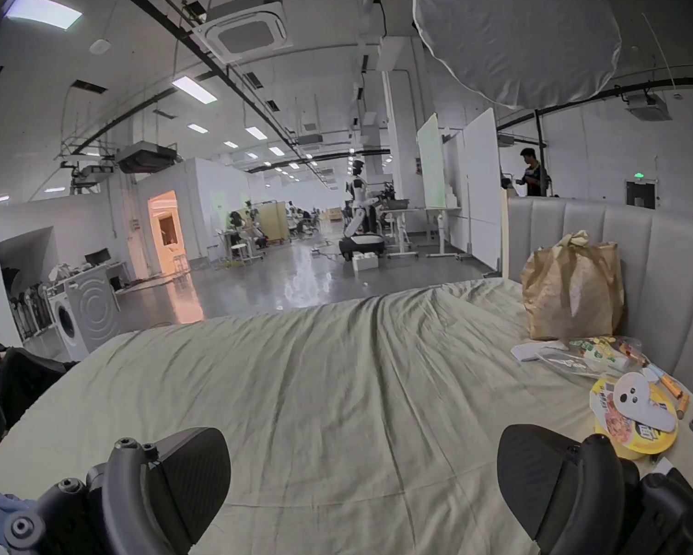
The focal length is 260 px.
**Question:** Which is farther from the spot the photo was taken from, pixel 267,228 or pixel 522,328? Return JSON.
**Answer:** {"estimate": "pixel 267,228"}

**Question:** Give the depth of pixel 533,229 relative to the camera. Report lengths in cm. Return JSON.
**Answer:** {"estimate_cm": 77.0}

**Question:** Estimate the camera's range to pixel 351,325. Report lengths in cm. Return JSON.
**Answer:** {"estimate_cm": 78.9}

